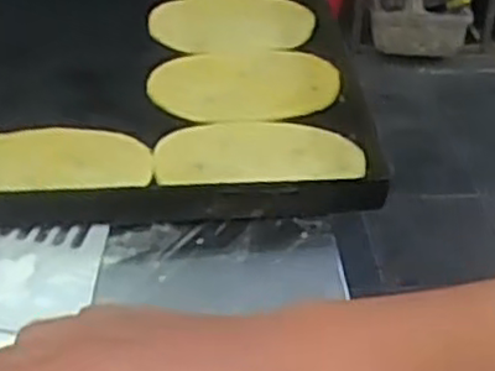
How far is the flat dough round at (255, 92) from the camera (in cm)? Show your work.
Endpoints: (145, 89), (341, 82)
Physical size ≈ 15.1 cm
Size in pixels = √((341 − 145)² + (89 − 82)²) = 196 px
Focal length ≈ 830 px
Depth = focal length × physical size / size in pixels = 830 × 15.1 / 196 = 63.9 cm
